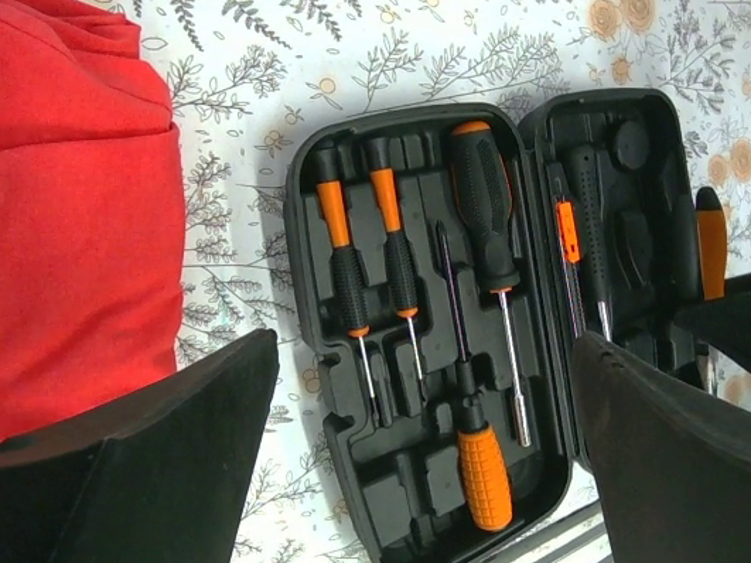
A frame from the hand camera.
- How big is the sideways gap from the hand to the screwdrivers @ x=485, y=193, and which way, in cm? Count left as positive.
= -3.1
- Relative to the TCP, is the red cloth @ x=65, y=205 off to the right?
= No
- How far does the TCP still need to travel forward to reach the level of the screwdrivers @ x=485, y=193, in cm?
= 14.6
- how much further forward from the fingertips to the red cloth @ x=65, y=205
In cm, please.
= 6.7
